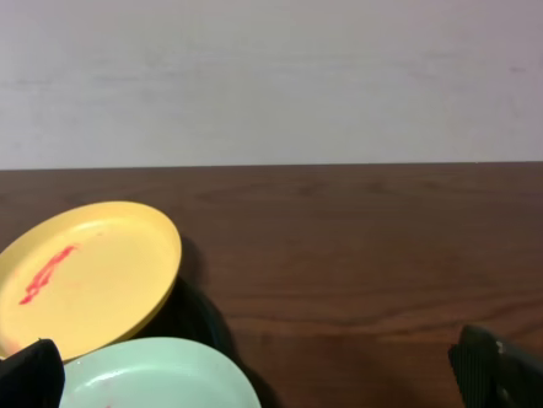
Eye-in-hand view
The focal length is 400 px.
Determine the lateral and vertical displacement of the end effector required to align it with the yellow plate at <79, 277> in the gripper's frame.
left 6.0 in, down 4.9 in

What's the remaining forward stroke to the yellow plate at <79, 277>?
9.2 in

